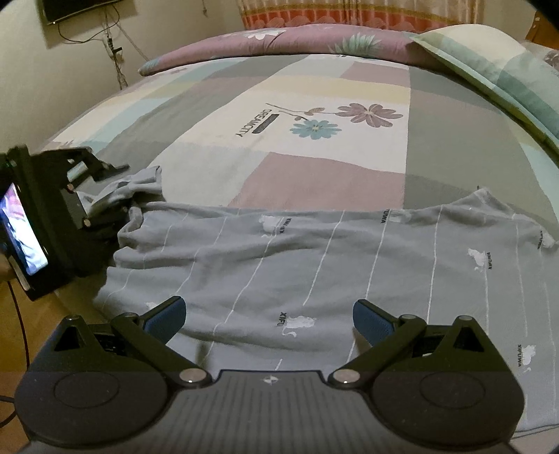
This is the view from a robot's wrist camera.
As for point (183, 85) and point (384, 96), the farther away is point (183, 85).
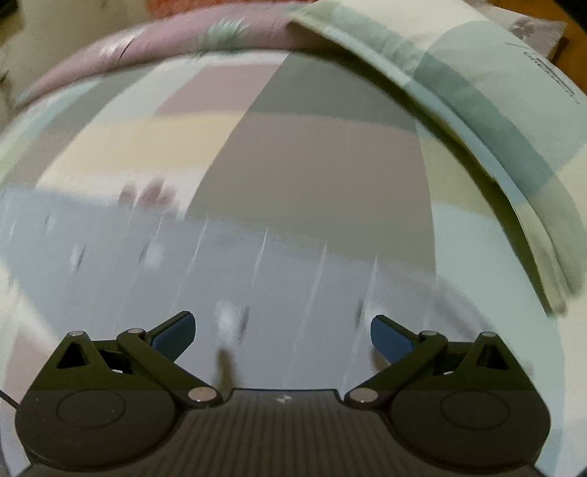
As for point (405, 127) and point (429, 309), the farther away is point (405, 127).
